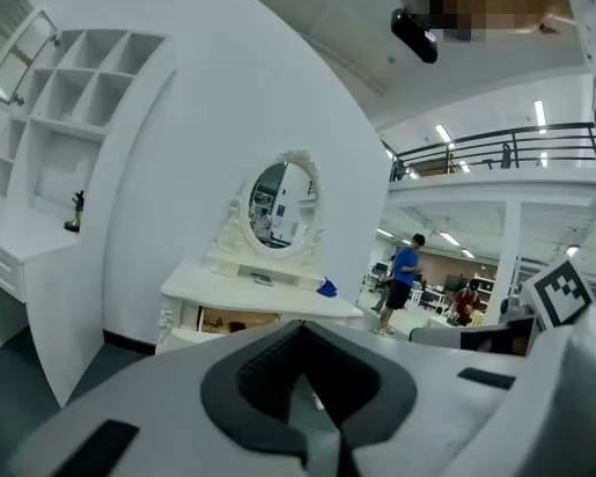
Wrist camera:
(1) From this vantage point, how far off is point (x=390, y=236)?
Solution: I'd say 210.4 inches.
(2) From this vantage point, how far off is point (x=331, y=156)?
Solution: I'd say 46.8 inches.
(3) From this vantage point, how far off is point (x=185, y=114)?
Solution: I'd say 31.4 inches.
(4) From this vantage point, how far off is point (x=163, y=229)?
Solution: I'd say 33.3 inches.
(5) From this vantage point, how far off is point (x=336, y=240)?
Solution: I'd say 50.5 inches.
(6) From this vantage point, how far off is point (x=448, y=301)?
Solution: I'd say 214.0 inches.
